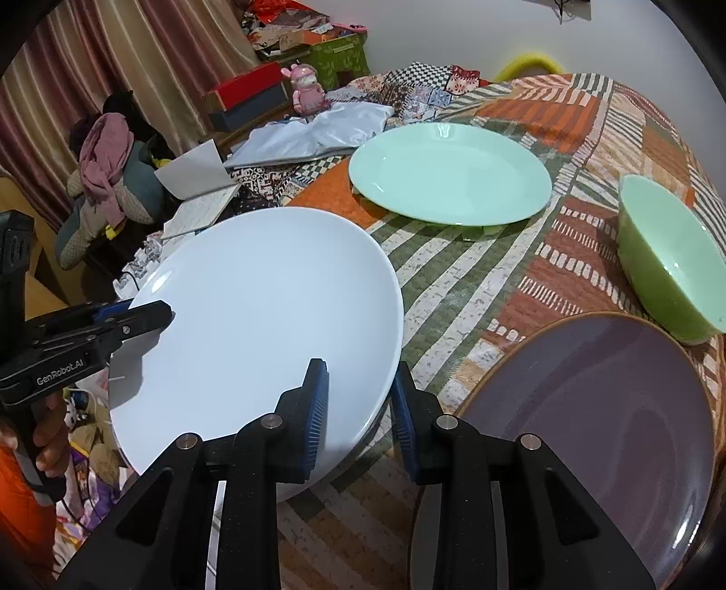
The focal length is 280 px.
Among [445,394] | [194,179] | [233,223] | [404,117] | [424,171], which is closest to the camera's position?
[445,394]

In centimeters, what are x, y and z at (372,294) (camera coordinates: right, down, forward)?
(0.9, -0.4, 14.2)

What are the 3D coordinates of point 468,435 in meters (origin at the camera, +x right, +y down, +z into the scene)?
(0.032, 0.038, 0.069)

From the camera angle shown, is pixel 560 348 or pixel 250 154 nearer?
pixel 560 348

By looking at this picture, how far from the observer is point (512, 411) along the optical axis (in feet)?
0.317

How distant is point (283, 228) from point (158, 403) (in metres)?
0.140

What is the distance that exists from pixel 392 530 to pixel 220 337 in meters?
0.142

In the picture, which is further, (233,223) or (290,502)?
(233,223)

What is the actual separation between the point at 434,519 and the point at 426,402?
48mm

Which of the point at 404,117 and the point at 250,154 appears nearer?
the point at 250,154

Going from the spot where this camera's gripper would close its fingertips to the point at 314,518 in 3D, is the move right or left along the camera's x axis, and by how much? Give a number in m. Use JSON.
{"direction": "left", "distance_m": 0.019}

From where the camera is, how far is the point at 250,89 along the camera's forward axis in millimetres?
717

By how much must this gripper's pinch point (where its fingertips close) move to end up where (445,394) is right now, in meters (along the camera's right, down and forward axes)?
(0.042, 0.007, -0.006)

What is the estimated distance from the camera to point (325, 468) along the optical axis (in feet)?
0.315

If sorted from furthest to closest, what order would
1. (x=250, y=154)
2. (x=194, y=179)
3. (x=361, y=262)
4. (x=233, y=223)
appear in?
(x=250, y=154) → (x=194, y=179) → (x=233, y=223) → (x=361, y=262)

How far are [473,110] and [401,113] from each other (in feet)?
1.675

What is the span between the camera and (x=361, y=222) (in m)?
0.203

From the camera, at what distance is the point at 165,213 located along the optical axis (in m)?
0.767

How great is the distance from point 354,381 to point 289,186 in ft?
1.761

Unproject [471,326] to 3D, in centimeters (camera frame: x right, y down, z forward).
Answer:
(6.1, 1.3, 14.0)

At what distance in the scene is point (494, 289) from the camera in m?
0.147

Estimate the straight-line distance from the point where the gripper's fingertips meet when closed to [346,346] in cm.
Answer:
1.7

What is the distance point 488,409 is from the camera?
9.9 centimetres

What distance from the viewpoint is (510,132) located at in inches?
10.40

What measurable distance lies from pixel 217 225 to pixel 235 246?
0.025m

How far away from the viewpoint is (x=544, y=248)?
0.155 m

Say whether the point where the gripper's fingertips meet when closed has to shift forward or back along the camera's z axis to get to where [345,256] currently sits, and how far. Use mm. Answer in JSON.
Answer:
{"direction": "forward", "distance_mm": 30}
